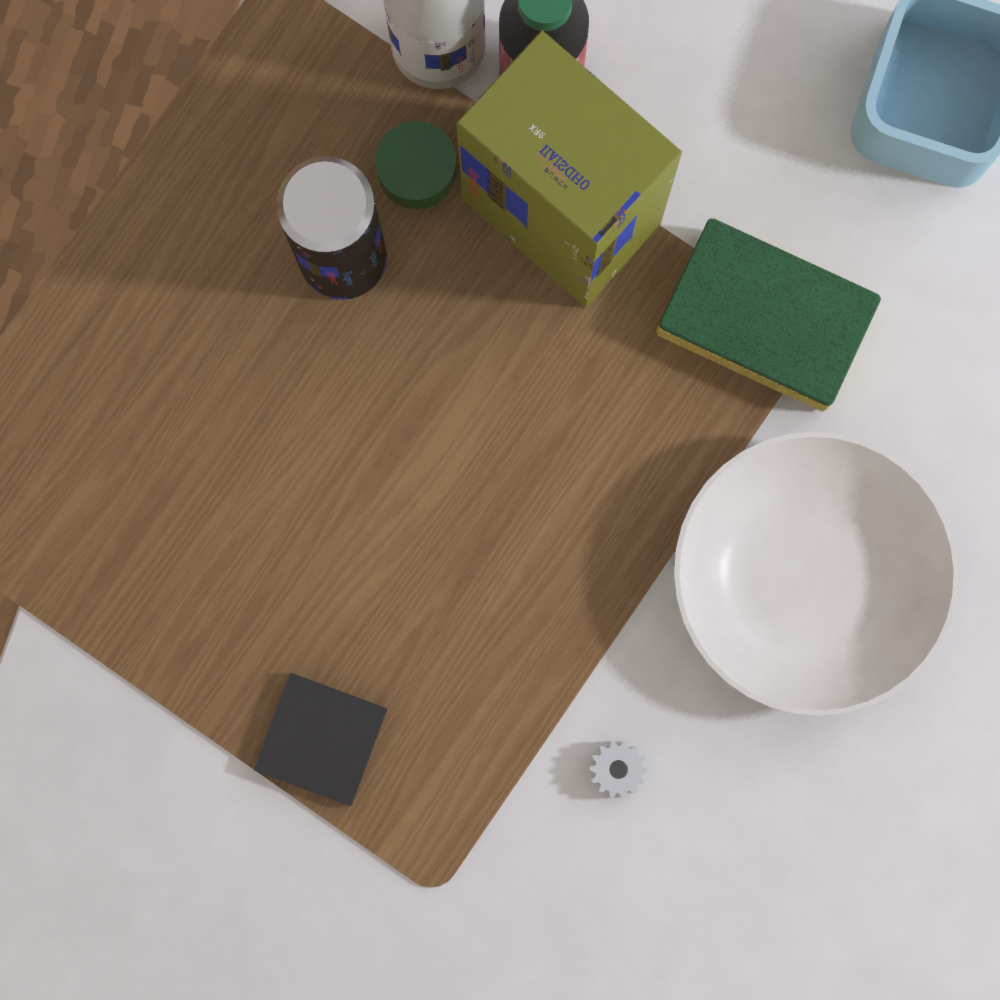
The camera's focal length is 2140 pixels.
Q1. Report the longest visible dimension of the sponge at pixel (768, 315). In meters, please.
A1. 0.1

